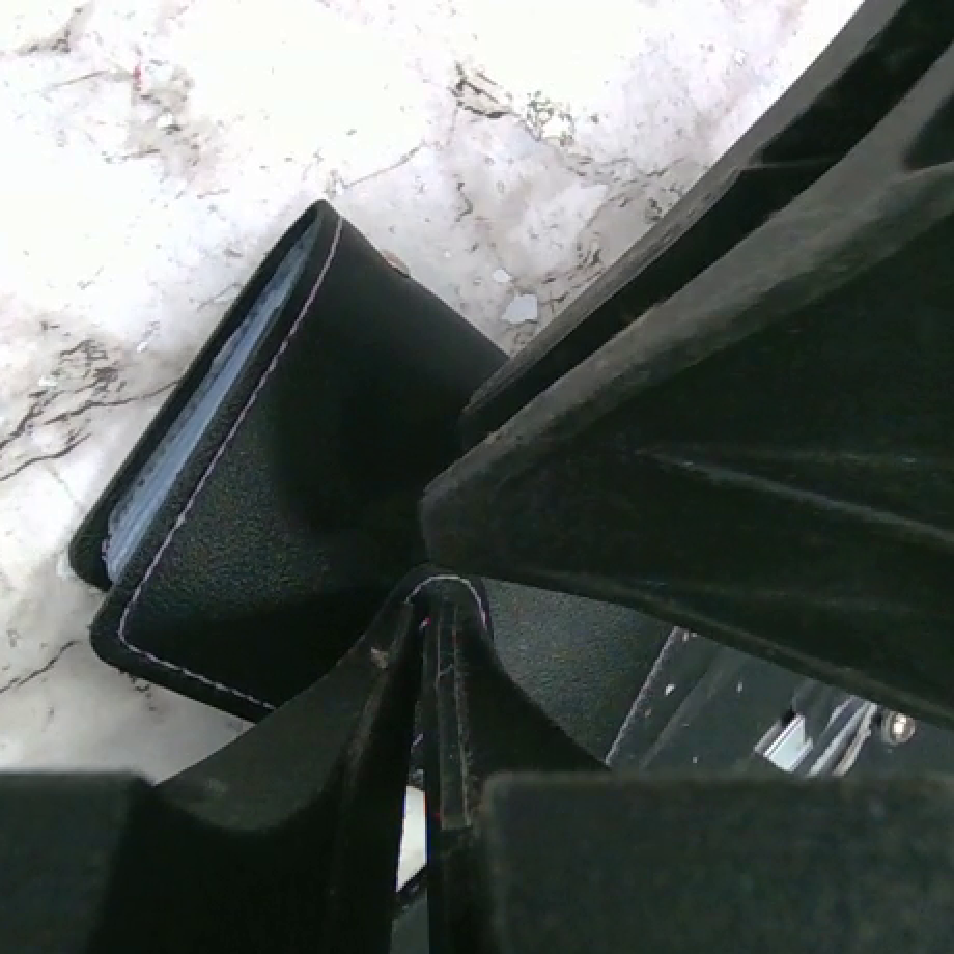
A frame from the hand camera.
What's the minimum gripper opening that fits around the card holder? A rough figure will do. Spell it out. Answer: five centimetres
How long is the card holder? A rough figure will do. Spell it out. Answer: seven centimetres
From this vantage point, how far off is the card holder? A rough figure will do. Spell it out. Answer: fourteen centimetres
